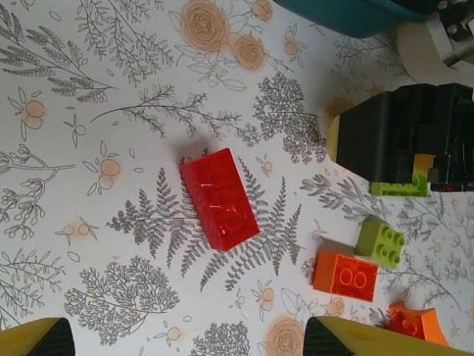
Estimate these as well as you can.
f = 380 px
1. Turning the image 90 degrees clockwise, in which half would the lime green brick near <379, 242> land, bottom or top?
Bottom.
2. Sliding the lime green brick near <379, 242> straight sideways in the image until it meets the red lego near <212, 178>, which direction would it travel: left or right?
Left.
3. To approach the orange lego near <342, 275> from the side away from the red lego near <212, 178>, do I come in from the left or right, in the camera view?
Right.
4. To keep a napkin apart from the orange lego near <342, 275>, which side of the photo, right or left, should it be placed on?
Left.
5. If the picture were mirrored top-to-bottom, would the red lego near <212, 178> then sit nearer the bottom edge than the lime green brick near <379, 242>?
Yes.
